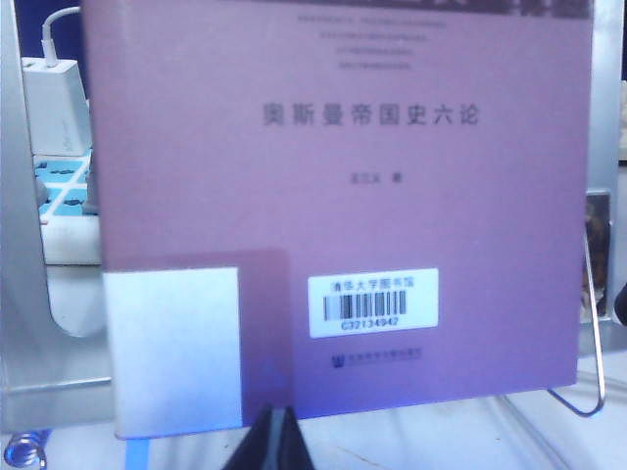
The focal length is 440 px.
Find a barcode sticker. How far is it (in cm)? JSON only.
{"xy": [373, 304], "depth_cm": 13.6}
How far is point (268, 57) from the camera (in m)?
0.118
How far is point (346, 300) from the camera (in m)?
0.133
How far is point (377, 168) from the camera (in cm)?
12.9
